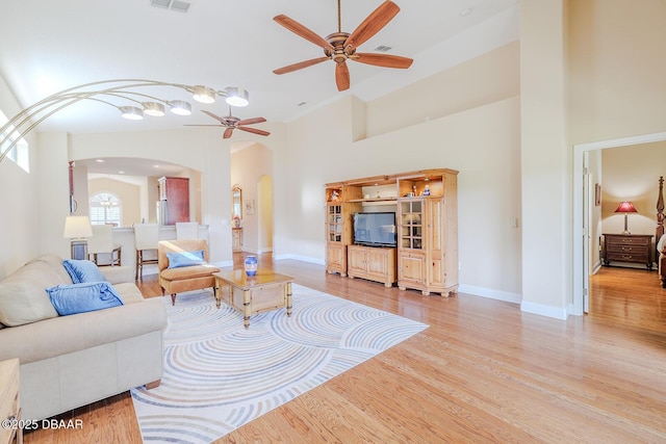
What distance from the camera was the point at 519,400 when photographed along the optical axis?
2.15m

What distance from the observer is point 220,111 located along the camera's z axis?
655cm

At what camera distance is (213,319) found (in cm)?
387

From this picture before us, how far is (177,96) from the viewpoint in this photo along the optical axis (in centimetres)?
504

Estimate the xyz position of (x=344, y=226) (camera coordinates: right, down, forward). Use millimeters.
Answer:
(257, 89, 6410)

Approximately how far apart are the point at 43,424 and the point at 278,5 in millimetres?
4282

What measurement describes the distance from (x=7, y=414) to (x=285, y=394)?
150cm

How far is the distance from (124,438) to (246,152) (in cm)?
972

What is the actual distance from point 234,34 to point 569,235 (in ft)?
16.5

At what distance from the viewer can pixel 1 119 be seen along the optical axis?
3434mm

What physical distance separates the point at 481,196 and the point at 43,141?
7.91 meters

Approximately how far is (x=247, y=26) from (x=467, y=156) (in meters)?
3.74

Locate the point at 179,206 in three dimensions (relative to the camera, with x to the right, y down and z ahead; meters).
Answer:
(-4.78, -0.49, 9.30)

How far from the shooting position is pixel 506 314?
155 inches

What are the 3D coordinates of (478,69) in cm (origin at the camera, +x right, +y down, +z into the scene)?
(244, -257, 502)

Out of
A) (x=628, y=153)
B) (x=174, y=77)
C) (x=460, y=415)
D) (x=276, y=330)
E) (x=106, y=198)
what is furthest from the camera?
(x=106, y=198)

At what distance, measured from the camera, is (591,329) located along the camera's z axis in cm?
343

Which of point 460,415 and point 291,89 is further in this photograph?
point 291,89

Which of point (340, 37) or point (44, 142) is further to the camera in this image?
point (44, 142)

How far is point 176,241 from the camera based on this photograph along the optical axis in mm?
5117

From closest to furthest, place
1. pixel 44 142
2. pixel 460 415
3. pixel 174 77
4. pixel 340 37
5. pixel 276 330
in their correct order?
1. pixel 460 415
2. pixel 340 37
3. pixel 276 330
4. pixel 174 77
5. pixel 44 142

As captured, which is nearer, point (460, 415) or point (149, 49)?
point (460, 415)

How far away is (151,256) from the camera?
681 centimetres
